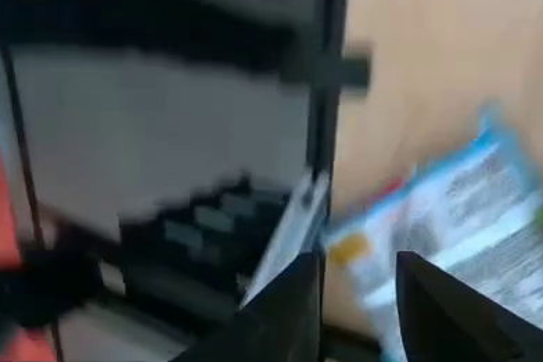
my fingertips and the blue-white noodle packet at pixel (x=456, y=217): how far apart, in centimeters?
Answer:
That's about 12.3 centimeters.
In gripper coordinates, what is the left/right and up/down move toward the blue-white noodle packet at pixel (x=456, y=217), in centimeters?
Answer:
It's 5.6 centimeters to the right and 3.2 centimeters down in the gripper's frame.
